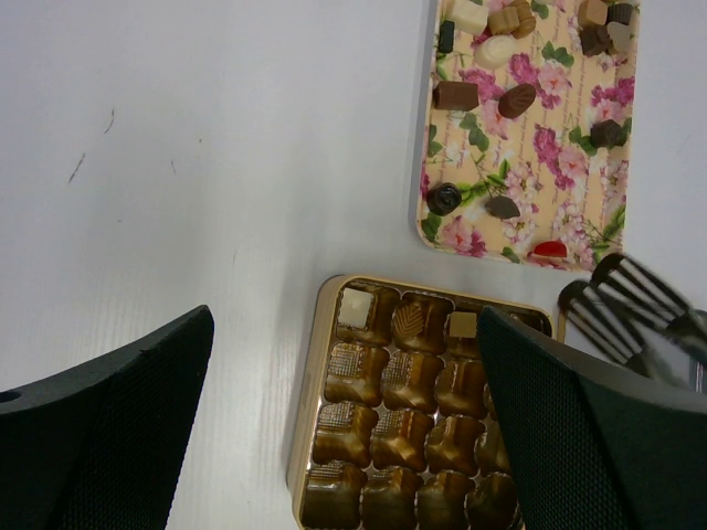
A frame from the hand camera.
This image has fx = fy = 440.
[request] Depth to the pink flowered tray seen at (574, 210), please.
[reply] about 40.9 centimetres
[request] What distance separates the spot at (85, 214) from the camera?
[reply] about 30.4 centimetres
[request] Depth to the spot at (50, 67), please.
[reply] about 30.1 centimetres
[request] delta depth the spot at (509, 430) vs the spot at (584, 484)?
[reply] about 3.8 centimetres
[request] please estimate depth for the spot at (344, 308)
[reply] about 32.4 centimetres
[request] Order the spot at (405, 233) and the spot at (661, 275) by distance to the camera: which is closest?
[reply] the spot at (405, 233)
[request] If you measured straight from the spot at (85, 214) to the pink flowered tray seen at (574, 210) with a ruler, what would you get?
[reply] about 41.3 centimetres
